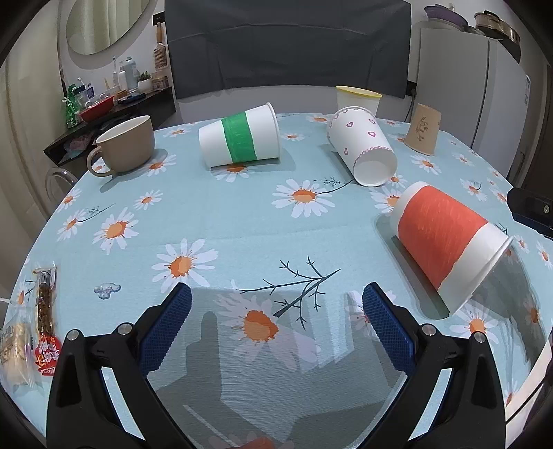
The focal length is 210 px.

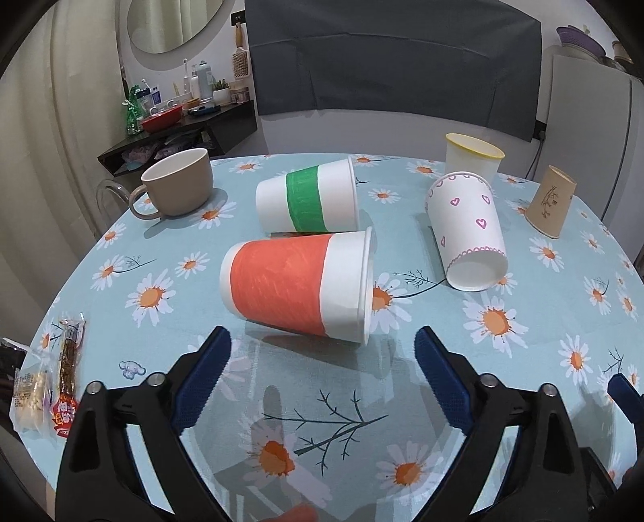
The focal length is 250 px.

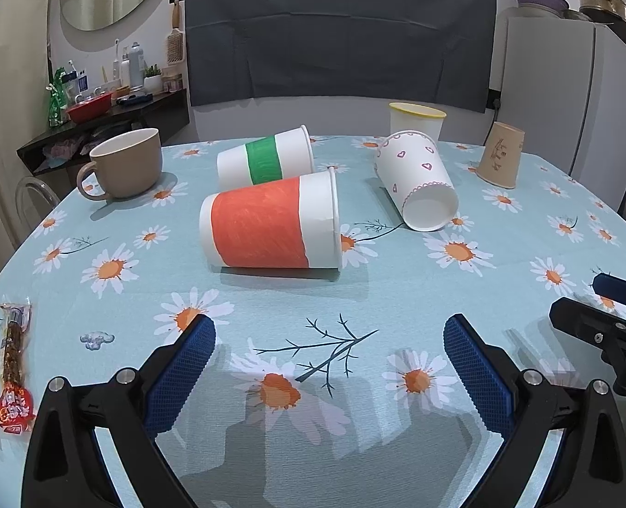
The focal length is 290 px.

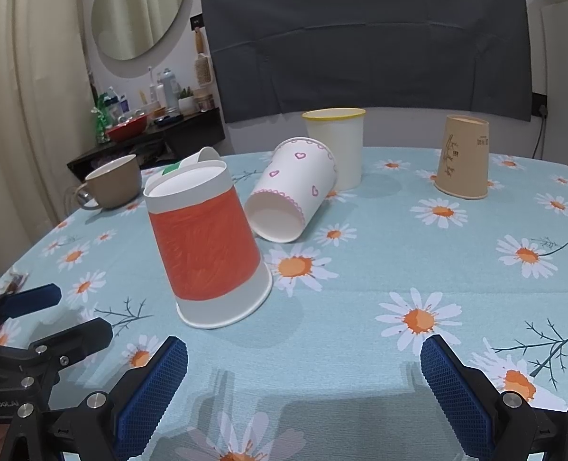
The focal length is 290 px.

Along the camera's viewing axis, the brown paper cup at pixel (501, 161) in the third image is 0.326 m out.
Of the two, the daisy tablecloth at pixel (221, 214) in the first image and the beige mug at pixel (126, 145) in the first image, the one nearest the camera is the daisy tablecloth.
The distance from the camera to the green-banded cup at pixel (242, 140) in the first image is 0.222 m.
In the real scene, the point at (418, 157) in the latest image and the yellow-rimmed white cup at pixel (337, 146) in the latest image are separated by 0.193 m, point to point.
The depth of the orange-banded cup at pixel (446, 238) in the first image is 0.101 m.
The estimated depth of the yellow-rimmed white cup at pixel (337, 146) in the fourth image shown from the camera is 0.306 m.
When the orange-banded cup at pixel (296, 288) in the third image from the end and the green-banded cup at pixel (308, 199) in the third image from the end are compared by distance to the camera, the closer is the orange-banded cup.
